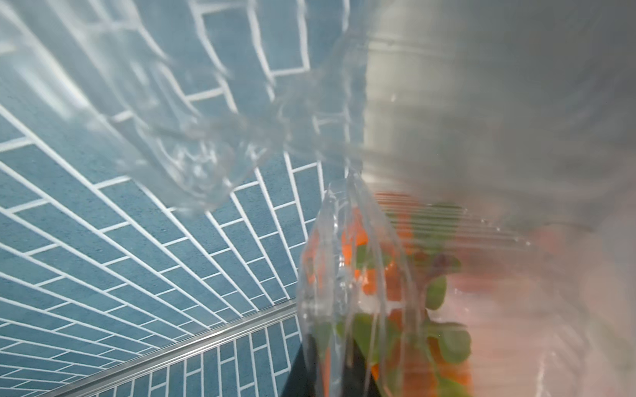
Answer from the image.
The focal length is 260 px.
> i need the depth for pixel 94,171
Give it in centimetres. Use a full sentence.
From the lens, pixel 94,171 is about 26.2 cm away.
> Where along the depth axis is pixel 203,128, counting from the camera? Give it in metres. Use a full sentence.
Pixel 203,128 sits 0.264 m from the camera.
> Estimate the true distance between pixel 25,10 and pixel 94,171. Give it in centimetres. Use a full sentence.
Pixel 94,171 lies at a distance from pixel 25,10 of about 13.2 cm.
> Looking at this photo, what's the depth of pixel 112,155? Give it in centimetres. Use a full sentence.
From where the picture was taken, pixel 112,155 is about 25.6 cm away.
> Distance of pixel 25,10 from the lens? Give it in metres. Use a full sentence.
The distance between the lens and pixel 25,10 is 0.168 m.
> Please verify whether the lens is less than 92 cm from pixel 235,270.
Yes
